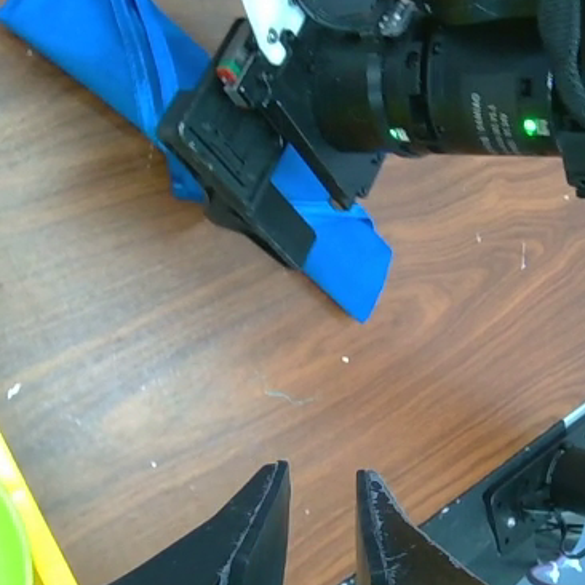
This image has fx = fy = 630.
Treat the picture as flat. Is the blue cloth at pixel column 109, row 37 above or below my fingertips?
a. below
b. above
b. above
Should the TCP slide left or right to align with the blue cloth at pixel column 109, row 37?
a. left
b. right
a. left
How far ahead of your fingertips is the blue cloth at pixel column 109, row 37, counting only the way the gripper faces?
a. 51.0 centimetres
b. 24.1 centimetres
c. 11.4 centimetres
b. 24.1 centimetres
